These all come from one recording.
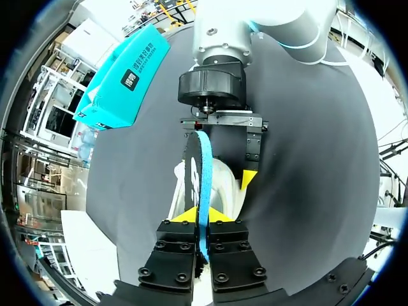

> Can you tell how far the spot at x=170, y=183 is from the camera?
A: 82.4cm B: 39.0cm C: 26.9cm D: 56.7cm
C: 26.9cm
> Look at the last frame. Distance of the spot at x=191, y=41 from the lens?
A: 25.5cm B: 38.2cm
B: 38.2cm
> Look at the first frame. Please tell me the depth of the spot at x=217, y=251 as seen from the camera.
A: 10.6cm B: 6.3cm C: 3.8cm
B: 6.3cm
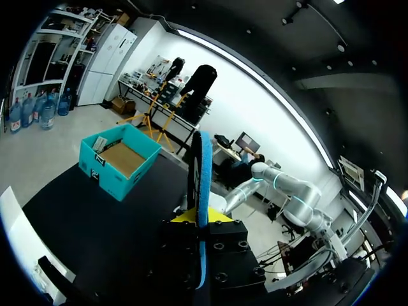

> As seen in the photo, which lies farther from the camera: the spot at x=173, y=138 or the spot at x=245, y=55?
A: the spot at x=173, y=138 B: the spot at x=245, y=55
A: the spot at x=173, y=138
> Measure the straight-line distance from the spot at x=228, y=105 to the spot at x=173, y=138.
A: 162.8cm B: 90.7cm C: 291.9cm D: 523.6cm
A: 162.8cm
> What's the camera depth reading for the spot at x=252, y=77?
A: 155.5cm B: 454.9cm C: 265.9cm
C: 265.9cm
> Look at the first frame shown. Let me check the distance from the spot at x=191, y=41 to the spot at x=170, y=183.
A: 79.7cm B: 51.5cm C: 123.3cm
B: 51.5cm
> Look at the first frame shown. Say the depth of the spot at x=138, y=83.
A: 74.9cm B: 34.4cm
B: 34.4cm
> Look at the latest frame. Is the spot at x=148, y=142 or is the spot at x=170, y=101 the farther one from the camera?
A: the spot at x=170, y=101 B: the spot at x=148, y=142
A: the spot at x=170, y=101
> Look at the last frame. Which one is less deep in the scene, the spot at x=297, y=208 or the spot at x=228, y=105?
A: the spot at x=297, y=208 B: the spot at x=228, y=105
A: the spot at x=297, y=208
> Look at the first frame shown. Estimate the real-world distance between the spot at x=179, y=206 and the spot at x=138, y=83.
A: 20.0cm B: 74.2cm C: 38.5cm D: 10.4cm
C: 38.5cm
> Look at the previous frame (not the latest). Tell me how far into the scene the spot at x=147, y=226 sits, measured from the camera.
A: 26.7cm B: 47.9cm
A: 26.7cm
